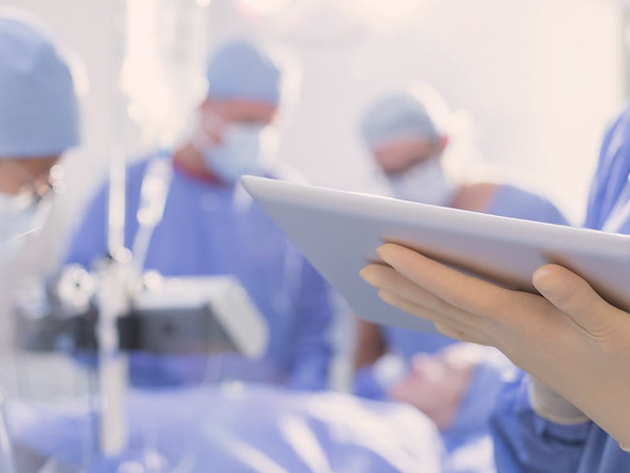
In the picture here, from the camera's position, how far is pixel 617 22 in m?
4.28

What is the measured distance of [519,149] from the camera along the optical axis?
4.29 metres

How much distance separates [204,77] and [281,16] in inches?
62.9

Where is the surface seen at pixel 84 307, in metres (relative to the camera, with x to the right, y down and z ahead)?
(-0.41, 0.13, 1.44)

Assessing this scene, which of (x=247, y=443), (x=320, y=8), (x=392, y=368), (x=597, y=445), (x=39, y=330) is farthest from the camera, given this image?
(x=320, y=8)

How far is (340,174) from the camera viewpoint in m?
4.48

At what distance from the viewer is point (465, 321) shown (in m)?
0.79

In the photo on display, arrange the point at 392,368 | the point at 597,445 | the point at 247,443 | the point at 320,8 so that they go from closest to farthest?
1. the point at 597,445
2. the point at 247,443
3. the point at 392,368
4. the point at 320,8

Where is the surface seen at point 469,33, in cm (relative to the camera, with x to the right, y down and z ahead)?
(84, -110, 430)

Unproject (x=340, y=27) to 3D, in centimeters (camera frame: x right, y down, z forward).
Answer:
(13, -106, 405)

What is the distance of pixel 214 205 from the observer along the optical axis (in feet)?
8.55

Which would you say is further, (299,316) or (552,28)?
(552,28)

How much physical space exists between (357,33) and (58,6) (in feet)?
5.93

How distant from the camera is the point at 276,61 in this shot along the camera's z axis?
2693 millimetres

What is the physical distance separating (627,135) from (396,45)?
11.2 ft

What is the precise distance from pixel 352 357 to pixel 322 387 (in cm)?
39

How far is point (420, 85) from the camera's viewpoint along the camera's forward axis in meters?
4.17

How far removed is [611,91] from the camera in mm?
4285

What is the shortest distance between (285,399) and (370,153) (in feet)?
3.84

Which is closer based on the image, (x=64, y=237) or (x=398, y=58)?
(x=64, y=237)

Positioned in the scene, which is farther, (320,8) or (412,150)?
(320,8)

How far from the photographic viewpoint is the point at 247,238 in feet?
8.43

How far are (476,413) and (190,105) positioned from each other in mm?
1017
